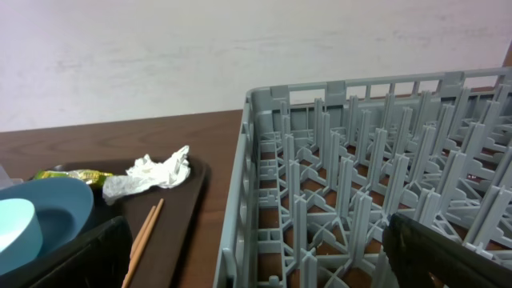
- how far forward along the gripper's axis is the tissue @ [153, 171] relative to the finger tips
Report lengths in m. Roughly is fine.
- 0.26m
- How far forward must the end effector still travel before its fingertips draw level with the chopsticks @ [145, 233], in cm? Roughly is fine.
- 17cm
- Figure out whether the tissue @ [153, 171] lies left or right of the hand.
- Left
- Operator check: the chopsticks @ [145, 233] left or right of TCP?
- Left
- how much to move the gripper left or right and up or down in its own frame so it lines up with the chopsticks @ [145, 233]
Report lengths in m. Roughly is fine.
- 0.13m left, 0.16m down
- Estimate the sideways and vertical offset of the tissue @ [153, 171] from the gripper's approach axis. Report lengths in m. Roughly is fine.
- 0.15m left, 0.13m down
